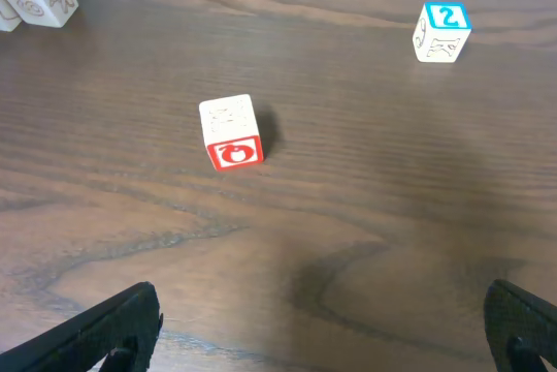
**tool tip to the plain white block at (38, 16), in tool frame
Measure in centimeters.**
The move is 21.0 cm to the left, 8.3 cm up and 20.5 cm forward.

